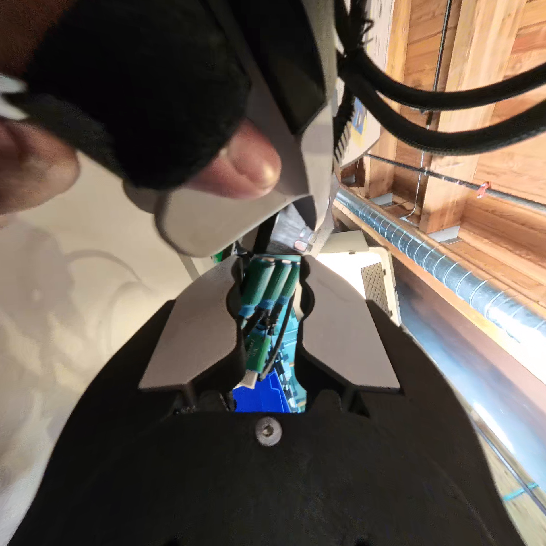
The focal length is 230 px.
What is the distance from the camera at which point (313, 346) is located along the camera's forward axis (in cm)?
7.4

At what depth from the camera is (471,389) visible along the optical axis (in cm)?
171.5

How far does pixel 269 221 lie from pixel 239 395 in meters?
0.295

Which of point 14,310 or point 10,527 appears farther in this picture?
point 14,310

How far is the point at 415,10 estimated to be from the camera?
2345 millimetres

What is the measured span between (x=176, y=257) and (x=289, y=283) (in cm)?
28.1

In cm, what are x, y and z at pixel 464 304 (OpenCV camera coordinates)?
(180.5, 29.4, 216.2)

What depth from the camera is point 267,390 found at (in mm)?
312

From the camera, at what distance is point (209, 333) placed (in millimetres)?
79

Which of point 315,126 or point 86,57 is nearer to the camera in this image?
point 86,57

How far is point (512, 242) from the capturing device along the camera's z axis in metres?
2.067

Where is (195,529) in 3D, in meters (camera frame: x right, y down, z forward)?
(-0.013, 0.042, 0.038)

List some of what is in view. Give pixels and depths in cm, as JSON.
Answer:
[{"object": "green plugs", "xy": [272, 283], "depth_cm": 12.2}]

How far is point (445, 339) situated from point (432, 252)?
0.784 meters

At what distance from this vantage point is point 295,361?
77 millimetres

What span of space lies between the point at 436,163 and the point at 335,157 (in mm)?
2706

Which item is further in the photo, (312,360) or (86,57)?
(312,360)

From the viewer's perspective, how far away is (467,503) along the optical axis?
0.042 metres
